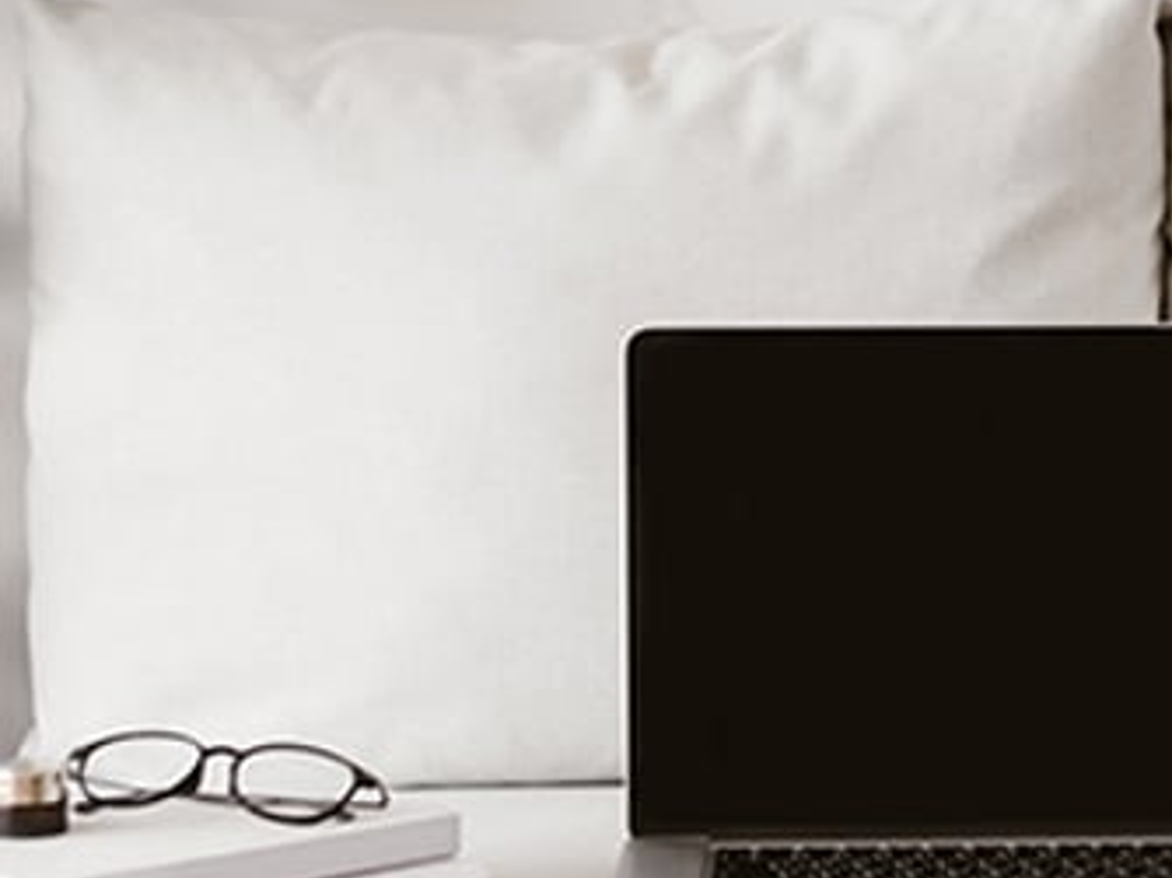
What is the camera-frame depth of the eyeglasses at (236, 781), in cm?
181.1
